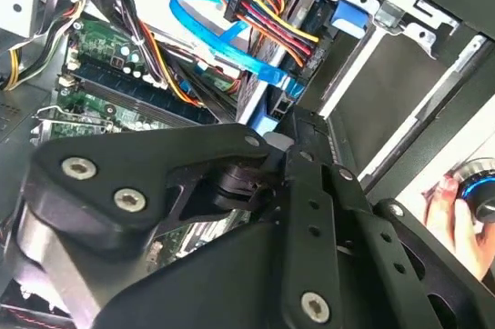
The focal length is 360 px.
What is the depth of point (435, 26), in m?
0.168
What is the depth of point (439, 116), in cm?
19.0
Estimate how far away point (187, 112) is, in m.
0.343
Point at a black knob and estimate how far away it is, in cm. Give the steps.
Position in the image: (484, 179)
Opposite edges: (478, 159), (492, 222)
Size in the image = sqrt((492 - 478)^2 + (222 - 159)^2) = 65 px
True size ≈ 7.5 cm
Depth = focal length * true size / size in the image = 360 * 7.5 / 65 = 41.5 cm
